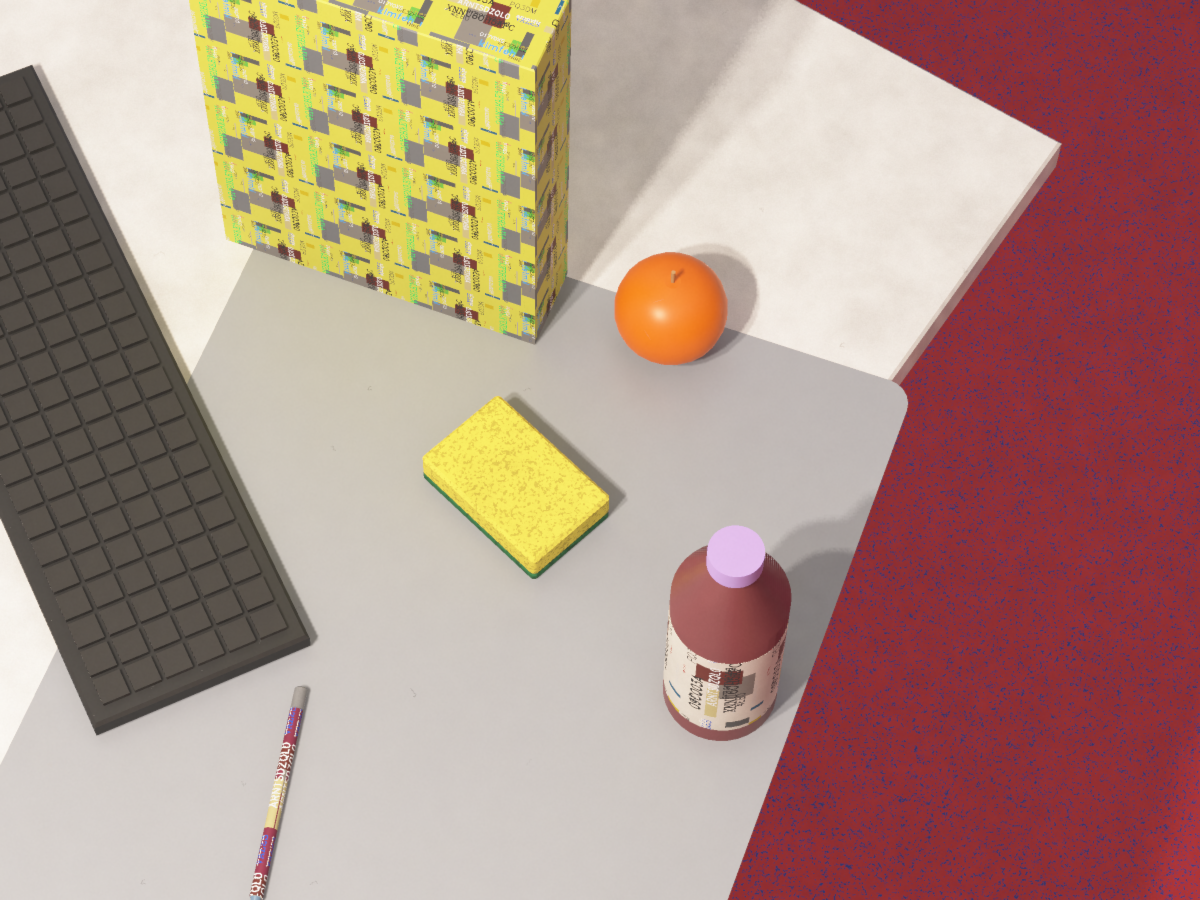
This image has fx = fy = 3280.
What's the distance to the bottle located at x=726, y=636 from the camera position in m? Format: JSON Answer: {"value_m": 1.73}
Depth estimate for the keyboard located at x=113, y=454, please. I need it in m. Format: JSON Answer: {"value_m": 1.90}
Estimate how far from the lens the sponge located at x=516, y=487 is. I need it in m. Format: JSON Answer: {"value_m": 1.88}
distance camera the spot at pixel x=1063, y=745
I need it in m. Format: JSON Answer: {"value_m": 2.77}
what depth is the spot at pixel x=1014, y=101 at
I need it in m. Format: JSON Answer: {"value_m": 3.08}
